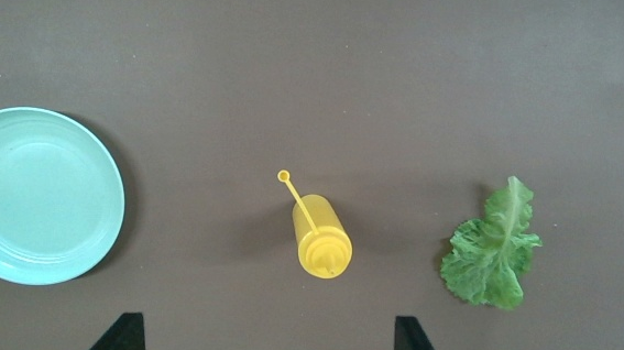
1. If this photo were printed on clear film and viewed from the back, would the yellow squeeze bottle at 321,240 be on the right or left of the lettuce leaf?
right
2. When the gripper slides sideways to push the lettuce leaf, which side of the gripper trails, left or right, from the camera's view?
left
